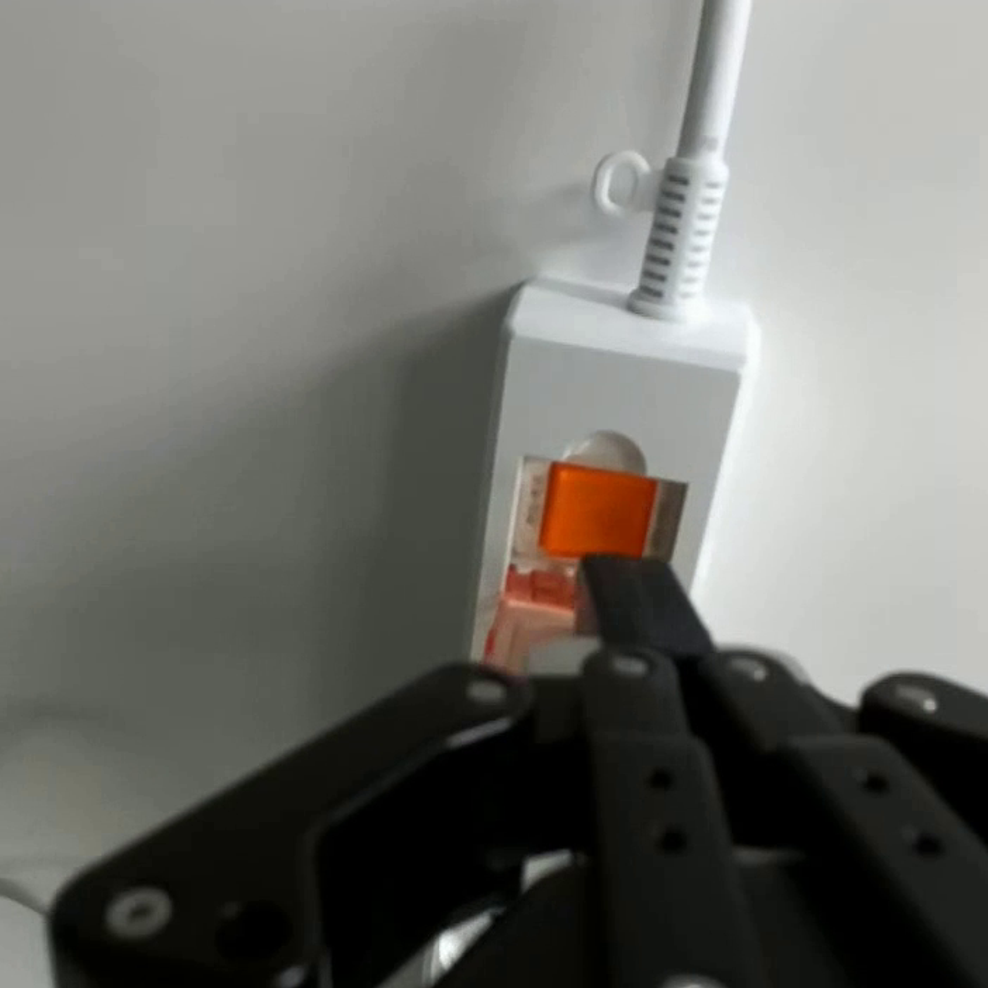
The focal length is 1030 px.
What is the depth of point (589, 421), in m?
0.202
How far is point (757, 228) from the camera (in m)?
0.216
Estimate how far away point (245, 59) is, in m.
0.224
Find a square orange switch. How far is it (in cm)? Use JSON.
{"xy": [598, 501], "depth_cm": 21.3}
